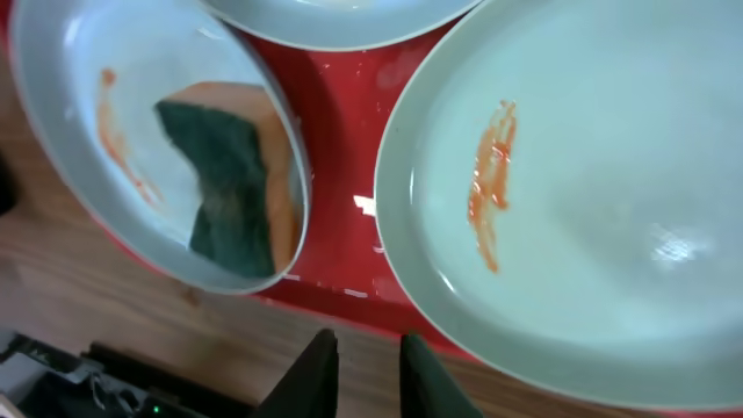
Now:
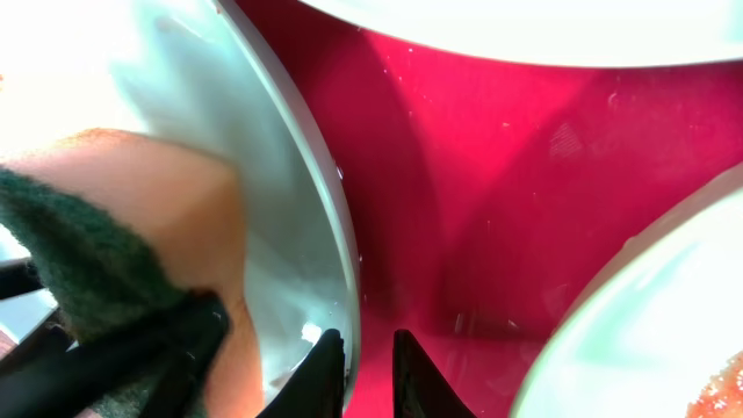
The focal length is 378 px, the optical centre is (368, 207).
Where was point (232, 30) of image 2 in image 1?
[232, 45]
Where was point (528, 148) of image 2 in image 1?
[370, 86]
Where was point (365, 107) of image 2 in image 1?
[298, 75]
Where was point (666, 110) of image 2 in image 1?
[416, 62]
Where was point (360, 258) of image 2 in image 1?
[310, 157]
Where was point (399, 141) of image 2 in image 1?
[316, 90]
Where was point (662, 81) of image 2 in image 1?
[410, 49]
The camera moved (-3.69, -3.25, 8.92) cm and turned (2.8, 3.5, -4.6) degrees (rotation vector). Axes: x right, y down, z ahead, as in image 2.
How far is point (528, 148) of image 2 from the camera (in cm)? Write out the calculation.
Match in image 1: (370, 86)
Lens distortion: small
Corrected for the turn = (370, 86) rotated by (-2.8, -3.5, 4.6) degrees = (356, 106)
Parallax in x = 356 − 528 = -172 px
Pixels from centre = 356 − 368 = -12 px
Depth = (focal length × move right − pixels from centre × move ahead) ÷ parallax = (378 × (-3.69) − (-12) × 8.92) ÷ (-172) = (-1394.82 − (-107.04)) ÷ (-172) = -1287.78 ÷ (-172) = 7.5 cm
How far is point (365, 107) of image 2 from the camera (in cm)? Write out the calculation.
Match in image 1: (298, 75)
Lens distortion: small
Corrected for the turn = (298, 75) rotated by (-2.8, -3.5, 4.6) degrees = (285, 88)
Parallax in x = 285 − 365 = -80 px
Pixels from centre = 285 − 368 = -83 px
Depth = (focal length × move right − pixels from centre × move ahead) ÷ parallax = (378 × (-3.69) − (-83) × 8.92) ÷ (-80) = (-1394.82 − (-740.36)) ÷ (-80) = -654.46 ÷ (-80) = 8.2 cm
